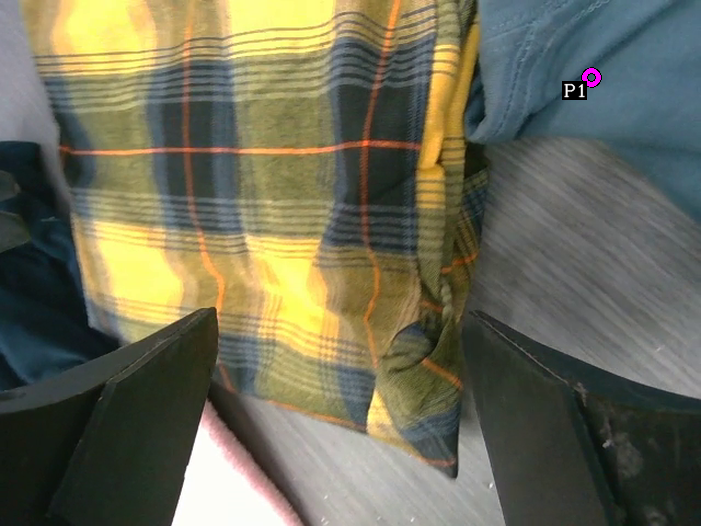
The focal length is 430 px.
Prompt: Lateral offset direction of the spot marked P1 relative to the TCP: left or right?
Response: Right

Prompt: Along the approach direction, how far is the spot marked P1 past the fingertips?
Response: 5.1 centimetres

